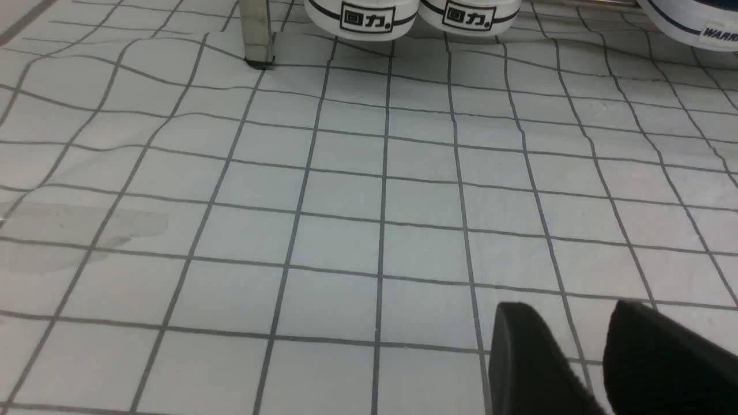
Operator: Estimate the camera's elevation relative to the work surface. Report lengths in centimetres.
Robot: around 18.2 centimetres
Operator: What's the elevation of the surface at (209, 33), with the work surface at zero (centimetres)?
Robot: around 0.0 centimetres
